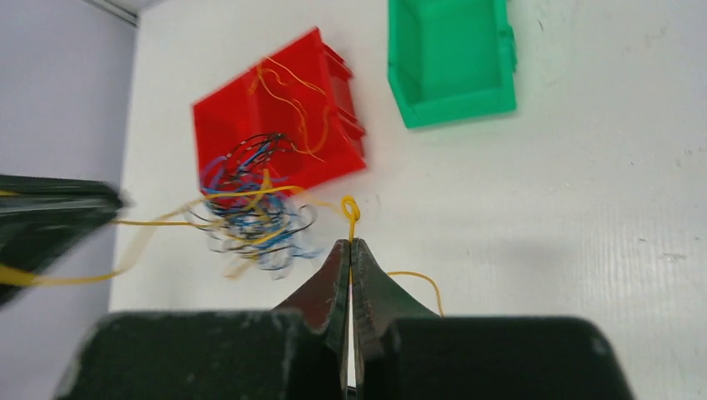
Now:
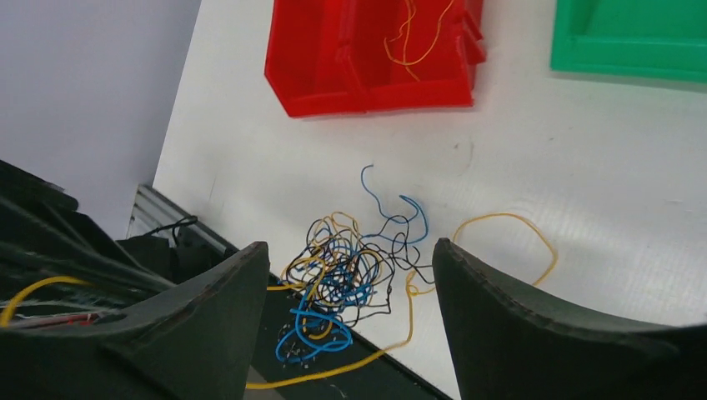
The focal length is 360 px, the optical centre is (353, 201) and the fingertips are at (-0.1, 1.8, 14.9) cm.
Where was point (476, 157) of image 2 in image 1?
[383, 203]
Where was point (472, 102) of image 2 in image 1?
[365, 165]
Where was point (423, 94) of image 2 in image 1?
[330, 170]
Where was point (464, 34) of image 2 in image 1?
[342, 121]
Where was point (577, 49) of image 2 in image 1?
[416, 113]
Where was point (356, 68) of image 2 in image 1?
[273, 165]
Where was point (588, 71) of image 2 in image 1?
[429, 124]
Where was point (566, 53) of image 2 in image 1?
[412, 117]
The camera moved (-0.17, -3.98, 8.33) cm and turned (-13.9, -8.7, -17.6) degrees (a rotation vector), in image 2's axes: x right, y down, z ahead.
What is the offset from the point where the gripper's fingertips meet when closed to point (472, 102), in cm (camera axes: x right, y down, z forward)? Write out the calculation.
Match in image 1: (365, 165)
Lens distortion: small
Corrected for the turn = (365, 165) rotated by (13.9, 8.7, 17.6) degrees = (447, 87)
Shift in x = 447 - 472 = -25 px
Pixels from centre = 447 - 353 = 94 px
Depth = (focal length · move right - pixels from centre · move ahead) / shift = (360 · (-0.17) - 94 · 8.33) / (-25) = (-61.2 - 783.02) / (-25) = -844.22 / (-25) = 33.8 cm
Right of the camera = (x - centre x) · depth / focal length = (472 - 353) · 33.8 / 360 = 11.2 cm
Down from the camera = (y - centre y) · depth / focal length = (102 - 201) · 33.8 / 360 = -9.3 cm
Offset = (right, down, depth) - fingertips = (11.2, -9.3, 33.8) - (-0.1, 1.8, 14.9) = (11.3, -11.1, 18.9) cm
Is that point where the fingertips would close? no
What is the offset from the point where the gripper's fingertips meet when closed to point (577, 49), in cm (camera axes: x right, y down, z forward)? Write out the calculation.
Match in image 1: (416, 113)
Lens distortion: small
Corrected for the turn = (416, 113) rotated by (13.9, 8.7, 17.6) degrees = (524, 44)
Shift in x = 524 - 577 = -53 px
Pixels from centre = 524 - 353 = 171 px
Depth = (focal length · move right - pixels from centre · move ahead) / shift = (360 · (-0.17) - 171 · 8.33) / (-53) = (-61.2 - 1424.43) / (-53) = -1485.63 / (-53) = 28.0 cm
Right of the camera ≈ 17.7 cm
Down from the camera ≈ -11.8 cm
Offset = (right, down, depth) - fingertips = (17.7, -11.8, 28.0) - (-0.1, 1.8, 14.9) = (17.8, -13.6, 13.1) cm
Is that point where the fingertips would close? no
